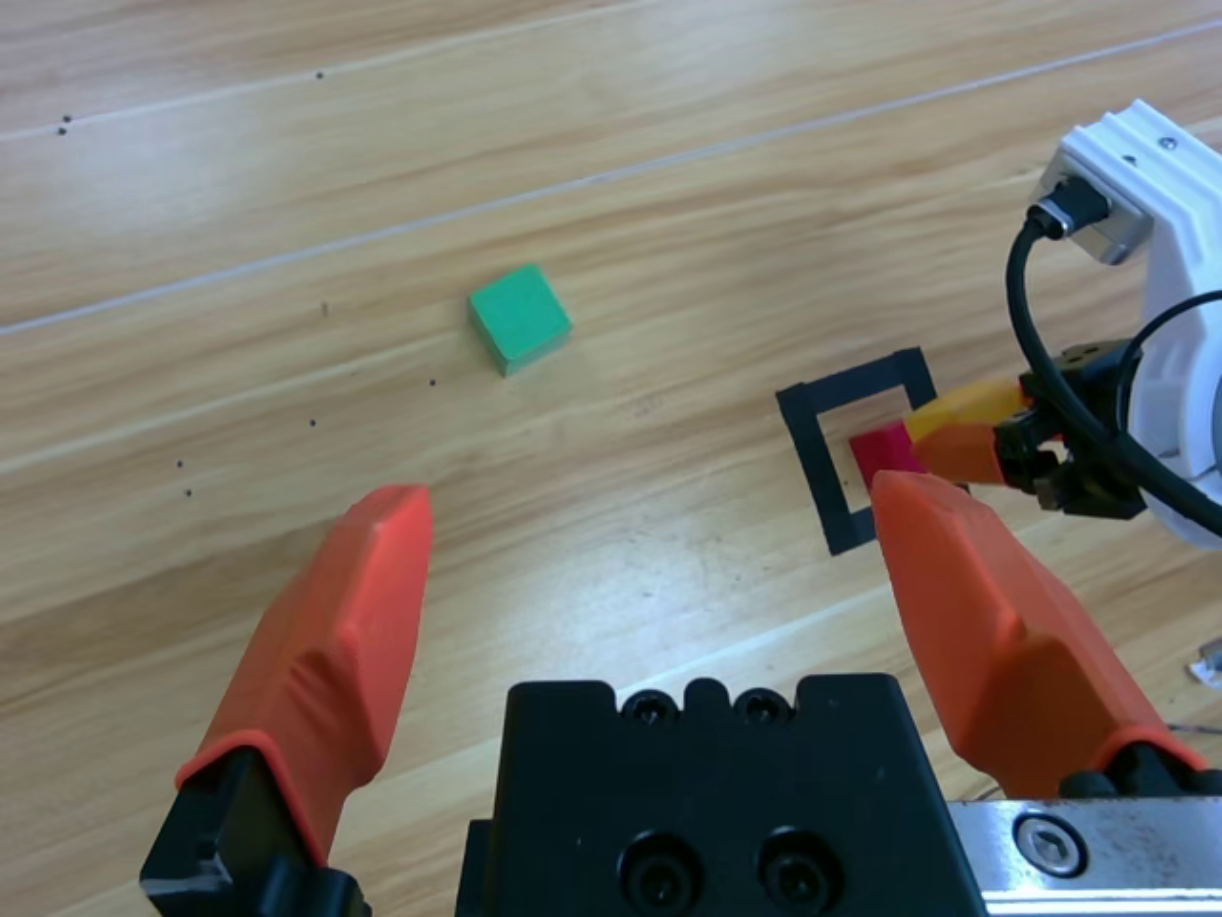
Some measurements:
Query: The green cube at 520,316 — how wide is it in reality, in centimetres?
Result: Approximately 4.3 centimetres.
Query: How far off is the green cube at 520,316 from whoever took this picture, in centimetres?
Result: Approximately 38.6 centimetres.
